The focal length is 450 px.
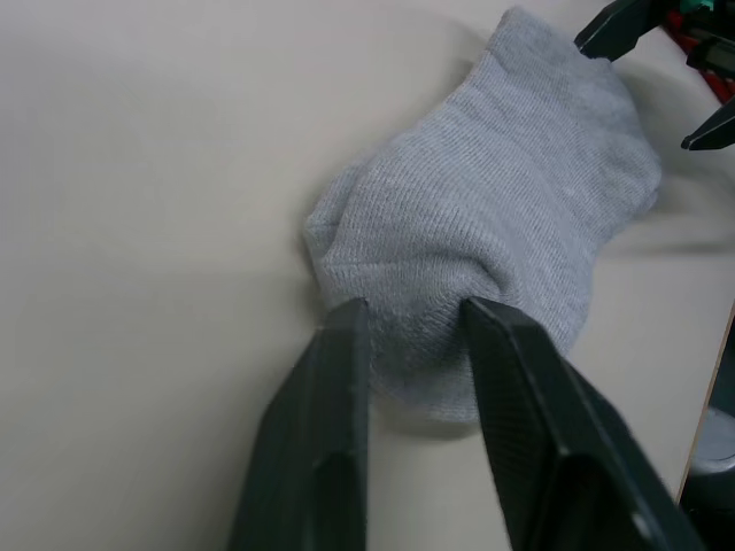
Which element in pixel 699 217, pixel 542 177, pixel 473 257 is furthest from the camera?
pixel 699 217

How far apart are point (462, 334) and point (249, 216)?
2.36 inches

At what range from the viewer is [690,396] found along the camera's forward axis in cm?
16.0

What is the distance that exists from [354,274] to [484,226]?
3.2 cm

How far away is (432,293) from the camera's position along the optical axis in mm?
98

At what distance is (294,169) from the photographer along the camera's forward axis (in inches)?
4.92

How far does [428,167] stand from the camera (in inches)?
4.49

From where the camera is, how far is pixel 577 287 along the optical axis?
0.134m

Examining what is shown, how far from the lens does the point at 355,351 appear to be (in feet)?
0.231

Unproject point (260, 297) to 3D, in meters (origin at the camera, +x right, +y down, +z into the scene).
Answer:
(-0.026, 0.006, 0.108)

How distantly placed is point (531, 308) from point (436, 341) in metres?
0.032

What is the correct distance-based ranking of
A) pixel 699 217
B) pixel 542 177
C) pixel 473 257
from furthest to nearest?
1. pixel 699 217
2. pixel 542 177
3. pixel 473 257

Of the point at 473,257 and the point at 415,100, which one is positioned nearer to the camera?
the point at 473,257

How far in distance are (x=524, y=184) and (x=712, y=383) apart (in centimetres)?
11.2

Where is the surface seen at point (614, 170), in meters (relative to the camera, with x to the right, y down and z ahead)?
(0.097, -0.041, 0.175)

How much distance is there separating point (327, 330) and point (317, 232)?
1.65 inches

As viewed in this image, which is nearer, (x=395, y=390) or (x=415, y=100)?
(x=395, y=390)

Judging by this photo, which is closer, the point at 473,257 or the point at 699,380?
the point at 473,257

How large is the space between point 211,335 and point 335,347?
41 millimetres

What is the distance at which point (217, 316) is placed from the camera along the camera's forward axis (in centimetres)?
10.3

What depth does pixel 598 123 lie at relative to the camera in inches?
7.20

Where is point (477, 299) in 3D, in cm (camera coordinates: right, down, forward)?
(2.2, 0.5, 9.2)

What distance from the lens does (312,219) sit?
11.6cm
